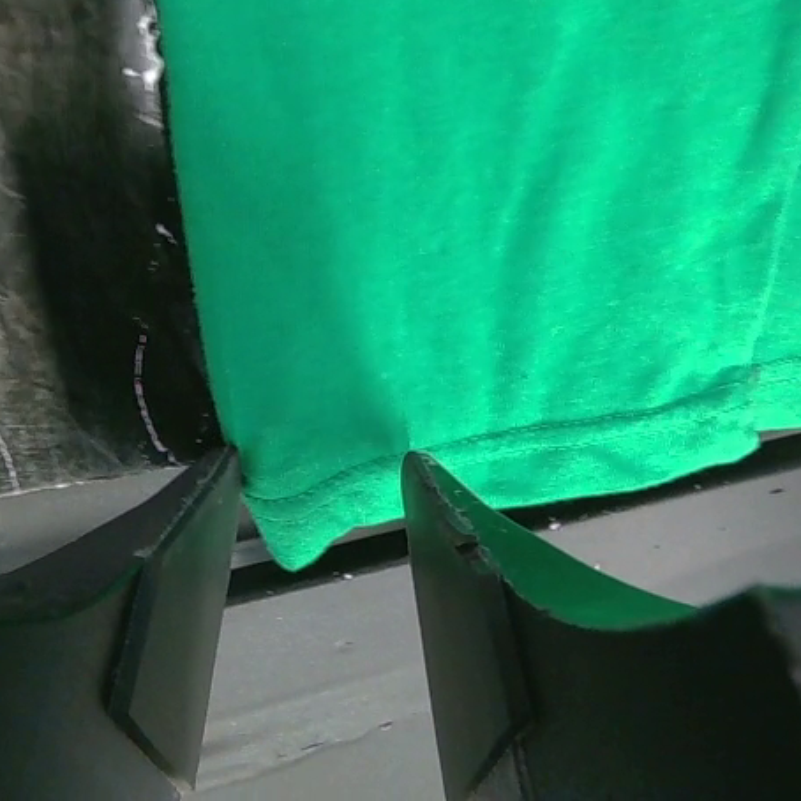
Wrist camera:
- In order to align with the green cloth at <537, 217>, should the arm translate left or right?
- right
- Tool tip moves 15 mm along its heading. Still short of the green cloth at <537, 217> afterwards?
- yes
